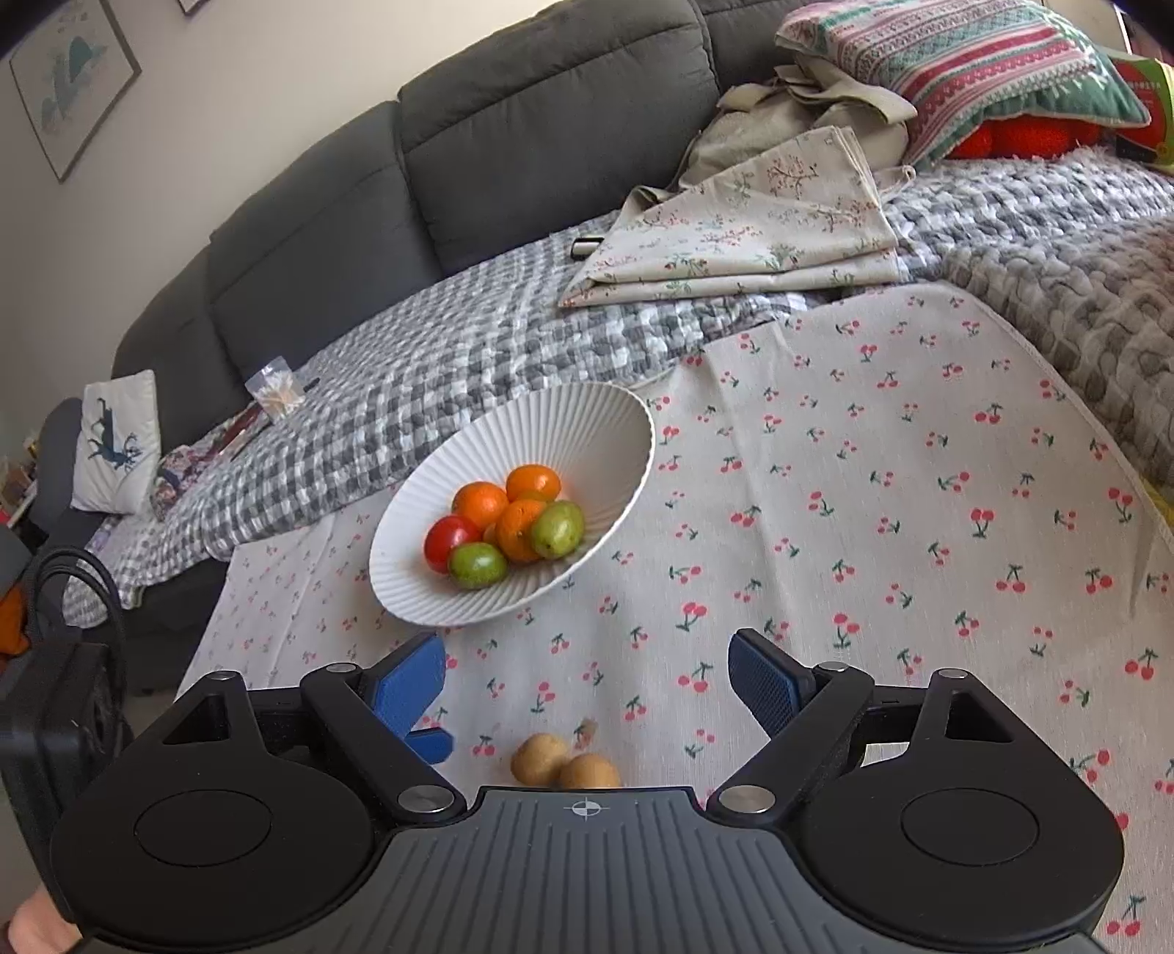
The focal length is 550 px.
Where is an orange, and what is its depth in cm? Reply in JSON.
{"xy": [532, 478], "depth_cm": 36.6}
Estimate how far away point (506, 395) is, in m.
0.470
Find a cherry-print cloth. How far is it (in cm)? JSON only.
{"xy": [878, 485], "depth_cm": 26.3}
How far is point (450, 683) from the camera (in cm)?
30.8
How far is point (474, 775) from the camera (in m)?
0.253
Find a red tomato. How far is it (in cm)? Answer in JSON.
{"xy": [450, 531], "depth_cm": 33.2}
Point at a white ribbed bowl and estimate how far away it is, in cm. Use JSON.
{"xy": [593, 432], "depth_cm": 38.0}
